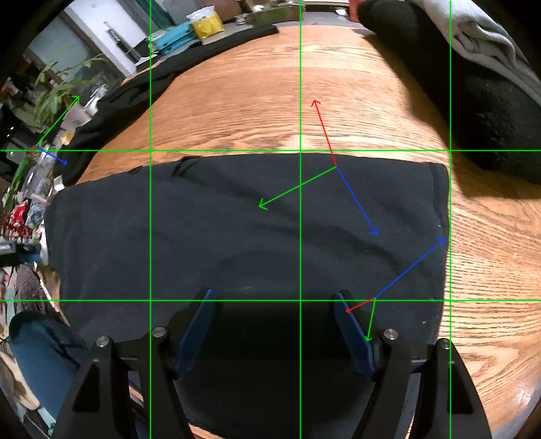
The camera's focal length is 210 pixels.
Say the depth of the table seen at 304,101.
20.7 centimetres

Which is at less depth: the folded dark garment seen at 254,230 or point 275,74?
The folded dark garment seen at 254,230

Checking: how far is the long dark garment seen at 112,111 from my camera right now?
25.8 centimetres

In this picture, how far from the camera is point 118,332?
13.2 centimetres

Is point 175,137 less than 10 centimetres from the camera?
No

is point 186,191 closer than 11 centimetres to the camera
No

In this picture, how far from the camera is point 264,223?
15.1 centimetres

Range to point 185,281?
14.4 centimetres

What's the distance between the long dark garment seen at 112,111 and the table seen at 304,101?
35.9 centimetres

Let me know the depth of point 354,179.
14.8 centimetres

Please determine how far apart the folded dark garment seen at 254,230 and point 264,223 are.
0.9 centimetres

